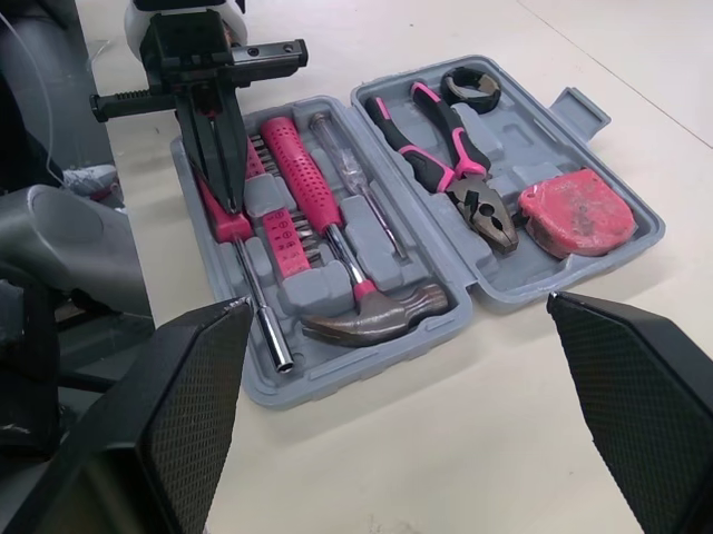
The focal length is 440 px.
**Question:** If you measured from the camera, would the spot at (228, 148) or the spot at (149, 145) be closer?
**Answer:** the spot at (228, 148)

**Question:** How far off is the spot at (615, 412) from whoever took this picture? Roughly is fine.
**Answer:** approximately 3 inches

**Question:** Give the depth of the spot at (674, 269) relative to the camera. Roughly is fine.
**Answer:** approximately 10 inches

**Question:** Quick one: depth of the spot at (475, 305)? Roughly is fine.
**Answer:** approximately 10 inches

